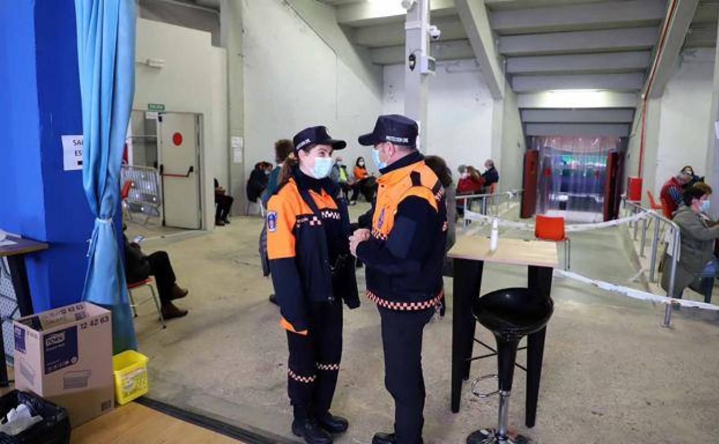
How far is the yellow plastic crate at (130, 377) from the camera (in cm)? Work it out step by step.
Edge pixels: (127, 350), (130, 401)
Real span: about 29.5 cm
Span in the image = sqrt((130 - 127)^2 + (401 - 350)^2) = 51 px
Focal length: about 520 px
Distance from the camera = focal length * real span / span in the image = 520 * 29.5 / 51 = 300.8 cm
